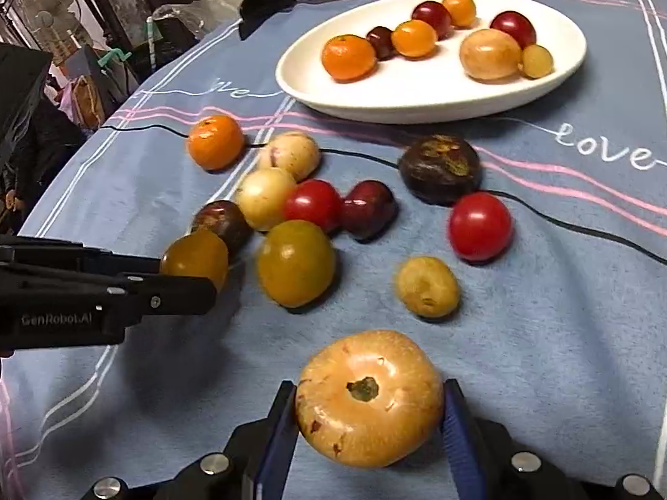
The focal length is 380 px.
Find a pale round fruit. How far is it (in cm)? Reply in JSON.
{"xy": [261, 194], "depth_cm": 20.1}
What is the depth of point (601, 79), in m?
0.218
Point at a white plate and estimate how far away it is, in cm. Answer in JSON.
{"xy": [427, 91], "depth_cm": 25.2}
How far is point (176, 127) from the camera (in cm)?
34.3
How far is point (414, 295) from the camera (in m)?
0.158
